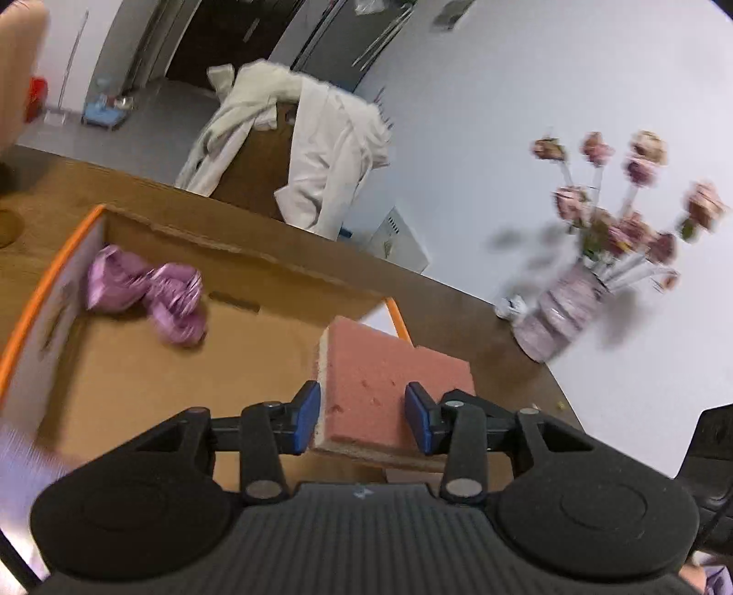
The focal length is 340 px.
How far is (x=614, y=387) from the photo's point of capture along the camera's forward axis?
59.7 cm

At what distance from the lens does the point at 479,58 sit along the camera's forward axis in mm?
1224

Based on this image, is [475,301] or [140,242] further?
[475,301]

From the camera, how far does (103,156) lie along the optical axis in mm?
1496

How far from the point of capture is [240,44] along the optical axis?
3.054 meters

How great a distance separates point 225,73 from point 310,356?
2.843ft

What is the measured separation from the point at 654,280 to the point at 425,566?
822 mm

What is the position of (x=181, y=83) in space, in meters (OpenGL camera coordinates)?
(-2.301, 2.780, -3.154)

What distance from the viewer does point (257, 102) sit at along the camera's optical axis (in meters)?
0.782

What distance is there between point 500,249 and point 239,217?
785mm

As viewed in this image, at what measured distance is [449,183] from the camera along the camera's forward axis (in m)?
1.249

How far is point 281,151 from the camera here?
35.27 inches

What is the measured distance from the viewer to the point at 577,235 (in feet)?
2.492

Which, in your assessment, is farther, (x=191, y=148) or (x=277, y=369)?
(x=191, y=148)

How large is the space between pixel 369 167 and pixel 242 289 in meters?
0.761

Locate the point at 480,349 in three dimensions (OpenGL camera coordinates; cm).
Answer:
(21.2, -8.0, -60.3)

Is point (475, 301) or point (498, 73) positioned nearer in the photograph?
point (475, 301)
